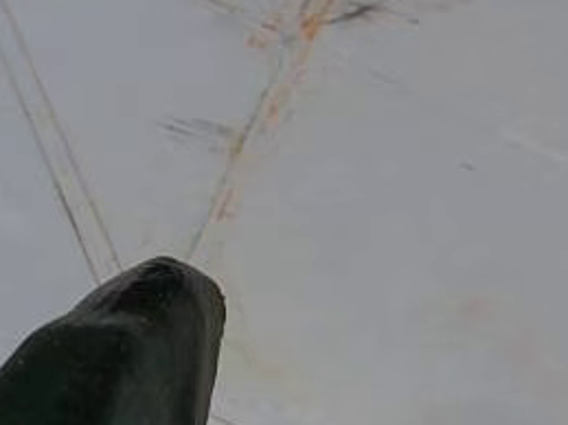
Measured from the camera, the farther of point (446,90) and point (531,371) is point (446,90).
Between point (264,79) and point (29,364), the one that comes first in depth is point (29,364).
From where the picture was taken, point (531,419) is about 16.5cm away.
The z-distance from the camera to point (428,272) is 18.7cm.
Relative to the camera, point (360,384) sits at a depth of 16.5cm.
